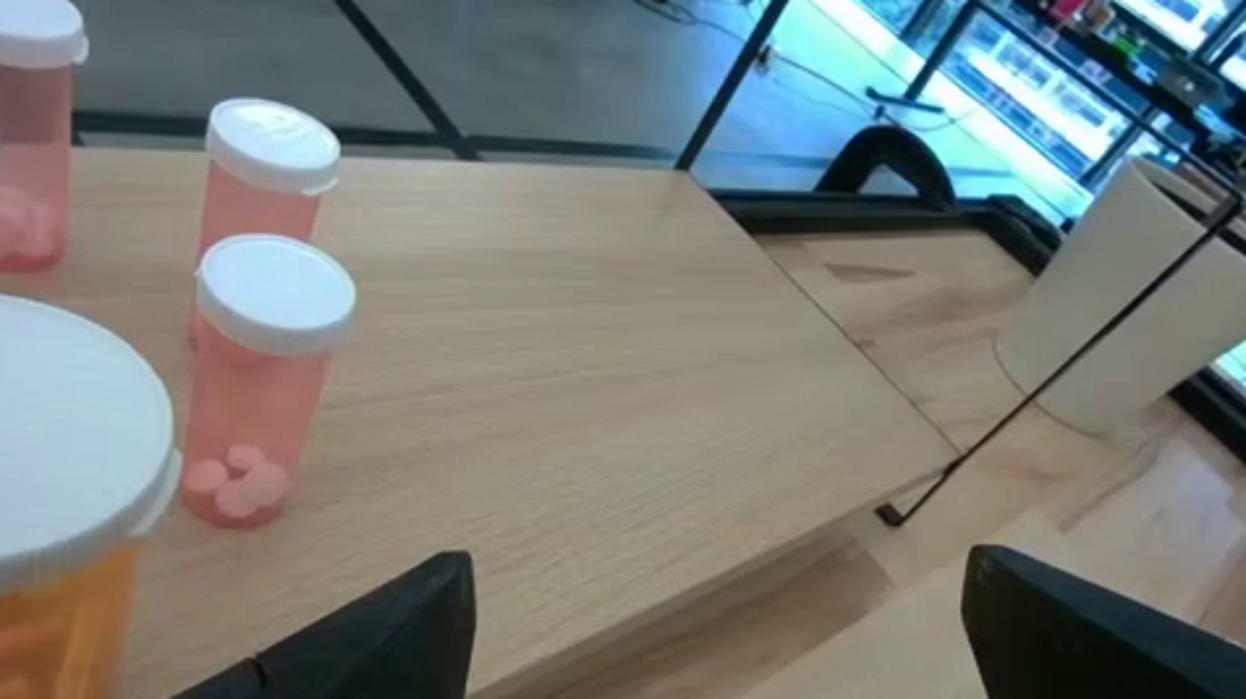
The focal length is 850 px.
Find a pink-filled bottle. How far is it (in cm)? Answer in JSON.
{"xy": [276, 289], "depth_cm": 14.9}
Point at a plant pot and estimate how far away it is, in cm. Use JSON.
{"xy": [1236, 289], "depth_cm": 47.7}
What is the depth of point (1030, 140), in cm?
342.2
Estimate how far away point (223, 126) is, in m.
0.173
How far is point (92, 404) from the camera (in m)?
0.105
